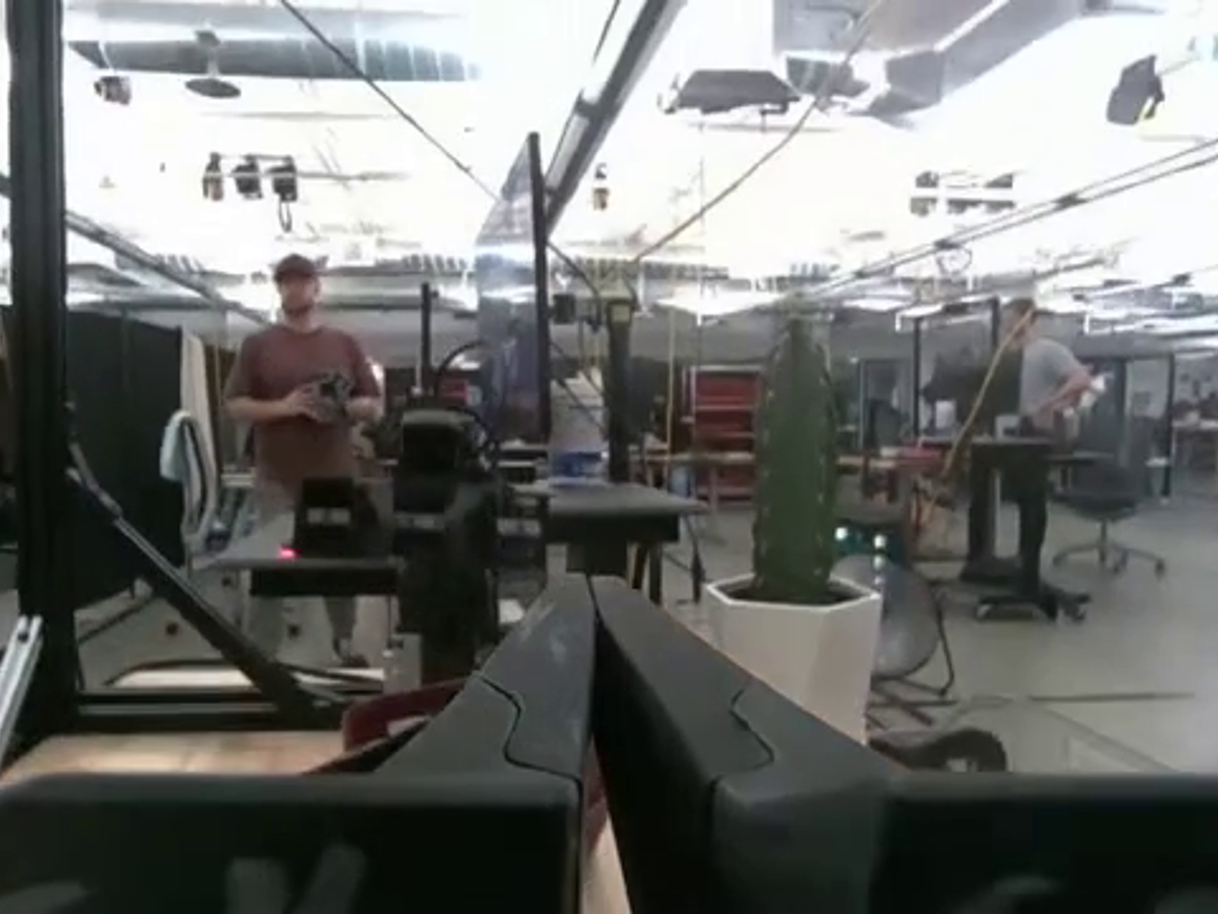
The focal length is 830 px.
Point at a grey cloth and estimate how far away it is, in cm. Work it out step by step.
Location: (1049, 366)
Endpoints: (1049, 338), (1049, 402)
Span in pixels = 402 − 338 = 64 px
Actual span ≈ 34.8 cm
Depth = focal length × actual span / span in pixels = 830 × 34.8 / 64 = 451.3 cm
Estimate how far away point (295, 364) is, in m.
2.727
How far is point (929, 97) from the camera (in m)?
4.065
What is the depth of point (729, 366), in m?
4.471
